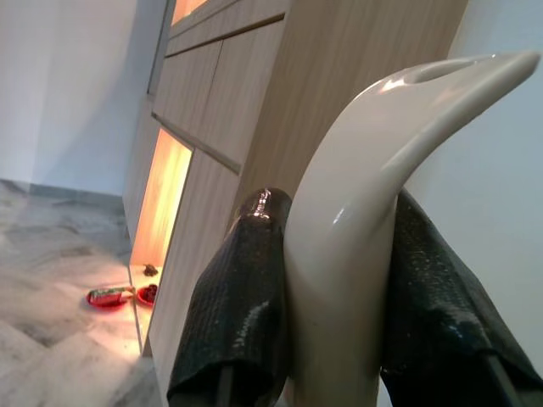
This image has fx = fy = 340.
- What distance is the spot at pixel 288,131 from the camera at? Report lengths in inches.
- 26.8 in or so.
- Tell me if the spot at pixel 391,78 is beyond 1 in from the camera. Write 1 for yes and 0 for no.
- 1
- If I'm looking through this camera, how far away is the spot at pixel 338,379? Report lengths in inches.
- About 2.5 in.
